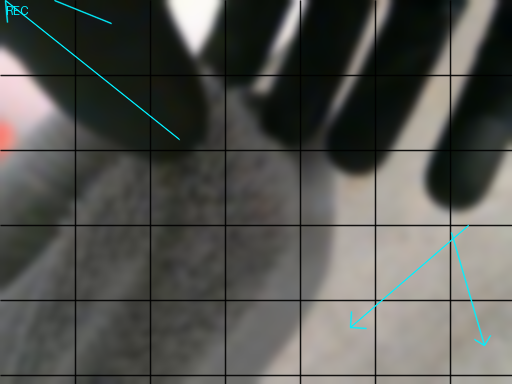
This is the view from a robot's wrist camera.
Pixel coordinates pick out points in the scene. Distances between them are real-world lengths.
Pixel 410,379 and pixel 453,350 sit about 70 mm from each other.
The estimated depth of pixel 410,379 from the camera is 722 mm.
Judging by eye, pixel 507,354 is 673 mm from the camera.
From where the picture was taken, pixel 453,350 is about 708 mm away.
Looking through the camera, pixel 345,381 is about 764 mm away.
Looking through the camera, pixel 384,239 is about 810 mm away.
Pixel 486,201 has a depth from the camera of 751 mm.
